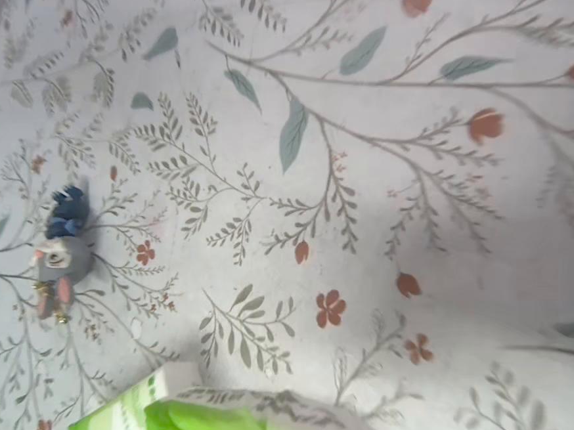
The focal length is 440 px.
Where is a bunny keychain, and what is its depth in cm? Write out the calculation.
Position in the image: (62, 257)
Endpoints: (43, 317), (84, 192)
Size in pixels = sqrt((84 - 43)^2 + (317 - 192)^2) = 132 px
Actual size: about 8.5 cm
Distance from the camera = focal length * actual size / size in pixels = 440 * 8.5 / 132 = 28.3 cm
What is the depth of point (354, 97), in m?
0.228
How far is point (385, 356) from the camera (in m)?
0.197
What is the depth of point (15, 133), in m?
0.353
